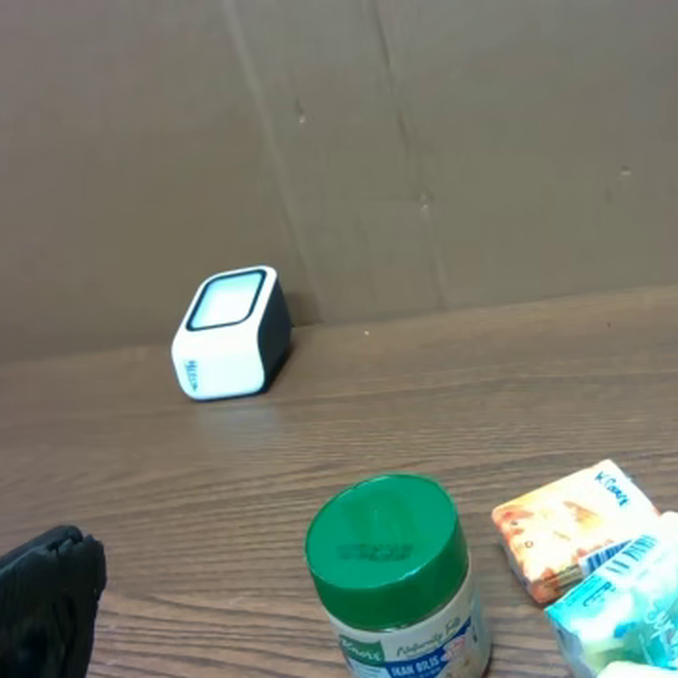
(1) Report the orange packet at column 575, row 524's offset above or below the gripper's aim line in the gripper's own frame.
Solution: In the gripper's own frame, the vertical correction needed to align with the orange packet at column 575, row 524 is 14 cm down.
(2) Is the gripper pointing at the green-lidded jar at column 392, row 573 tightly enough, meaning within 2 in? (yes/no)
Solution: No
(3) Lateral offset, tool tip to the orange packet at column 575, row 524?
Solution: Around 8 cm to the right.
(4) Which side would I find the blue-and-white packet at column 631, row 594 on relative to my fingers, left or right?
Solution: Should be right.
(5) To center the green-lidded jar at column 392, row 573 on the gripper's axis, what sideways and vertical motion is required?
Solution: Move 1 cm to the left and 11 cm down.
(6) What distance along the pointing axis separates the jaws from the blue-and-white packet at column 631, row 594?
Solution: That'd be 10 cm.
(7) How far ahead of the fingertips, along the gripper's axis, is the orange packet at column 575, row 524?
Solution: The orange packet at column 575, row 524 is 17 cm ahead.
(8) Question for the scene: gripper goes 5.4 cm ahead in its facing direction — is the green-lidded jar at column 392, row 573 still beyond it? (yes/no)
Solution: Yes
